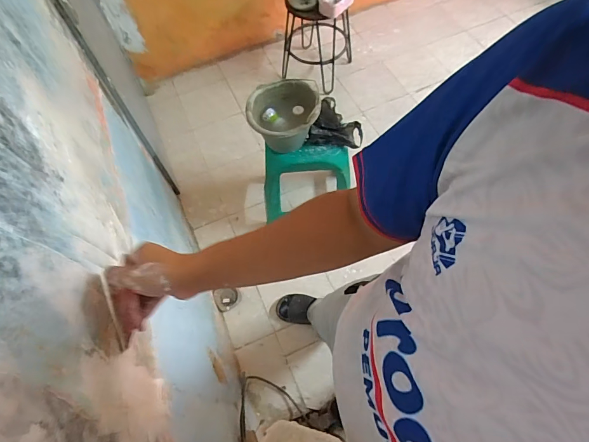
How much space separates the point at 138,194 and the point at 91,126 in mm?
234

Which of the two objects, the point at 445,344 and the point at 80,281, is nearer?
the point at 445,344

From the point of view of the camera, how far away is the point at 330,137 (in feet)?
4.211

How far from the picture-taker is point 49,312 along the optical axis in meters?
0.393

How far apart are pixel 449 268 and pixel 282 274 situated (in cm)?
26.3

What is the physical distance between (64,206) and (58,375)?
0.271m

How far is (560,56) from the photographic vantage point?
0.628ft

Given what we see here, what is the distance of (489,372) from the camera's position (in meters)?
0.218

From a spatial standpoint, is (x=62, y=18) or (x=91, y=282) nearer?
(x=91, y=282)

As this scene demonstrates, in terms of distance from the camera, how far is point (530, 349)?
0.190m

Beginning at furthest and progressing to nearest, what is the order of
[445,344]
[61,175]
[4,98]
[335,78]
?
[335,78], [61,175], [4,98], [445,344]

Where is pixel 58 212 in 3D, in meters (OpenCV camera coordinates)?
(-0.337, -0.012, 0.513)

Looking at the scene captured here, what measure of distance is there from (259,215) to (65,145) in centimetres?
113.3

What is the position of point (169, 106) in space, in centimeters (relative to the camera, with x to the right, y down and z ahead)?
(-69.0, -63.4, 198.9)

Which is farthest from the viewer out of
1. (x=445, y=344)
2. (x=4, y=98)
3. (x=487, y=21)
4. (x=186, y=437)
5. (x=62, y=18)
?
(x=487, y=21)

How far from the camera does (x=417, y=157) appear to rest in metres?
0.333

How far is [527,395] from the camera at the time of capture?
0.195 metres

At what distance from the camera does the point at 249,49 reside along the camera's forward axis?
2340mm

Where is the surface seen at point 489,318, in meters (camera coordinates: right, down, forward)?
(0.114, 0.057, 0.212)

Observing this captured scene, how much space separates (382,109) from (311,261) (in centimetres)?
170.8

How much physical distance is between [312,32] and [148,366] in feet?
7.197

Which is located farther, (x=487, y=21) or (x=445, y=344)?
(x=487, y=21)

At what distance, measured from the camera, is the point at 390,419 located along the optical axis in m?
0.331
